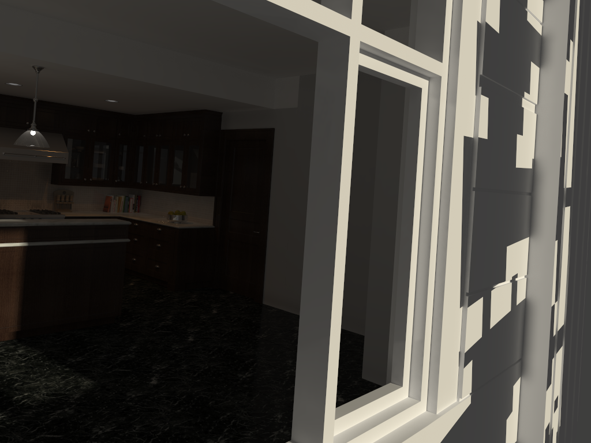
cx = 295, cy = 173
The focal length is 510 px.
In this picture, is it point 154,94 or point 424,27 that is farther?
point 154,94

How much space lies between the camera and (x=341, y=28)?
1.84 metres

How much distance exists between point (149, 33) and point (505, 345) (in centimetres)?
411

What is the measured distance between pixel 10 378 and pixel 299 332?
10.0 ft

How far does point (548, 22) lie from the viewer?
3.32 metres

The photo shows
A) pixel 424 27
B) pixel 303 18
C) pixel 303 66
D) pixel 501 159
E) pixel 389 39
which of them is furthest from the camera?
pixel 303 66

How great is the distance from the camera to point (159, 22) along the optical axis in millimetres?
4633

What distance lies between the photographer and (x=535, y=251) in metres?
3.29

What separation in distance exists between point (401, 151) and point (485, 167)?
0.47m

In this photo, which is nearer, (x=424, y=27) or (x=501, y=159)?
(x=424, y=27)

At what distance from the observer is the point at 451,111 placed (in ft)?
8.05

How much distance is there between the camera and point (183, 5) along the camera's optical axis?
411 cm

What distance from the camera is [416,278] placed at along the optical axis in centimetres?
245

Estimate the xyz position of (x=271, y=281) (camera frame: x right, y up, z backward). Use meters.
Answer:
(-0.31, -1.41, -6.66)

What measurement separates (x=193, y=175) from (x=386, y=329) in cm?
415

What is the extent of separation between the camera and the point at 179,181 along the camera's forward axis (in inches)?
304

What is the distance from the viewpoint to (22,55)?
455 centimetres

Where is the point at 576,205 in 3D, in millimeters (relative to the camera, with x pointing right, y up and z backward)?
(2003, -230, -3634)

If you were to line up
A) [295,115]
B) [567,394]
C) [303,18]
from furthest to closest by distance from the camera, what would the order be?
[295,115] > [567,394] > [303,18]

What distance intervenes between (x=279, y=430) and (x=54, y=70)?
3.98 m

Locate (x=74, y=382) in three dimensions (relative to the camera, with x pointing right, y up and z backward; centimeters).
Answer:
(-168, -159, -388)

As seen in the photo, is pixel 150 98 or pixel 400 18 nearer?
pixel 400 18

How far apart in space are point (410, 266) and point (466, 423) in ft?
3.10
